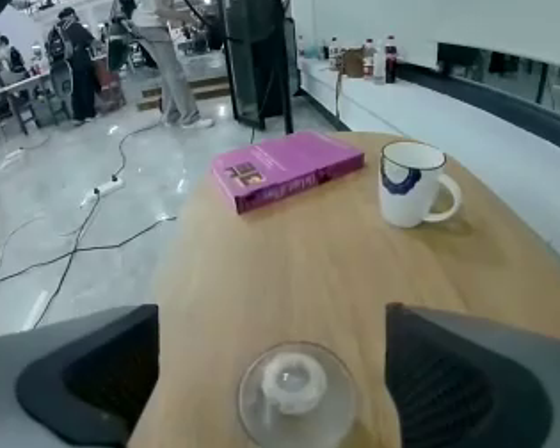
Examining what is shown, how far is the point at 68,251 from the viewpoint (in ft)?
3.357

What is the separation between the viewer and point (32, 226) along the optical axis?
116.9 cm

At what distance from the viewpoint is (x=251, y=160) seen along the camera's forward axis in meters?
0.461

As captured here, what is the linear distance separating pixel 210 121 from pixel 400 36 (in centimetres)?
161.7

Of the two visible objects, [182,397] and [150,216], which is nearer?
[182,397]

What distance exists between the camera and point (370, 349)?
8.80 inches

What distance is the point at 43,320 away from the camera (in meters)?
0.756

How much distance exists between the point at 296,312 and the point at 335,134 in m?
0.446

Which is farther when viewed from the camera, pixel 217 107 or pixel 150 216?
pixel 217 107

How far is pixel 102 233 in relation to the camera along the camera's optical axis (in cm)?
111.7

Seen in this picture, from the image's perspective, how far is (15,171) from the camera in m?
1.842

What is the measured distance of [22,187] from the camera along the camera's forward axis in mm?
1559

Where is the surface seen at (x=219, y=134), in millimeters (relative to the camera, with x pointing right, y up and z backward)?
(-472, 694, -1991)

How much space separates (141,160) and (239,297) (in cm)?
178.6

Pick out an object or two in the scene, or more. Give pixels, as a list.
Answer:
- container (296, 397)

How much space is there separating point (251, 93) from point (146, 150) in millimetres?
912

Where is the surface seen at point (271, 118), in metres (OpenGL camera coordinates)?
(-0.070, 0.875, -2.124)

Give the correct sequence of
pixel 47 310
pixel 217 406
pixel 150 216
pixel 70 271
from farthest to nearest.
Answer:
pixel 150 216 → pixel 70 271 → pixel 47 310 → pixel 217 406
